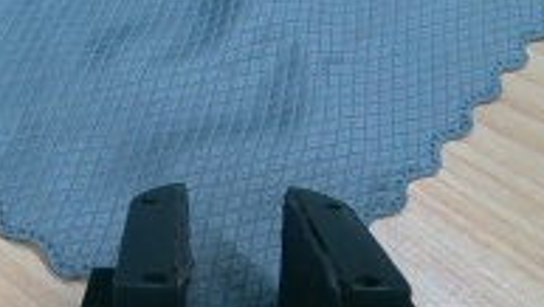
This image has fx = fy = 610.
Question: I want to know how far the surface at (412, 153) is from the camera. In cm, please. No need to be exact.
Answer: Approx. 14 centimeters.

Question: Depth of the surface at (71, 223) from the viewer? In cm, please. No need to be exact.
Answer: Approx. 11 centimeters.

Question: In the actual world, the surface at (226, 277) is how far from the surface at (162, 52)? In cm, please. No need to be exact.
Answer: Approx. 6 centimeters.

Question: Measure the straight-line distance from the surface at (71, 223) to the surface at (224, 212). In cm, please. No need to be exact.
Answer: Approx. 3 centimeters.

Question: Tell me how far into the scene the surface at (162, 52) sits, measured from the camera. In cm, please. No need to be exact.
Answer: Approx. 14 centimeters.

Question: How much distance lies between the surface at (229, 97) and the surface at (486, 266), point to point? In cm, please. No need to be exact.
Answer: Approx. 6 centimeters.

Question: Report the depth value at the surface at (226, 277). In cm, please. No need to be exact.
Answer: Approx. 10 centimeters.

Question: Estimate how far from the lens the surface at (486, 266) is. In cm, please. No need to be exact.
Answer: Approx. 12 centimeters.

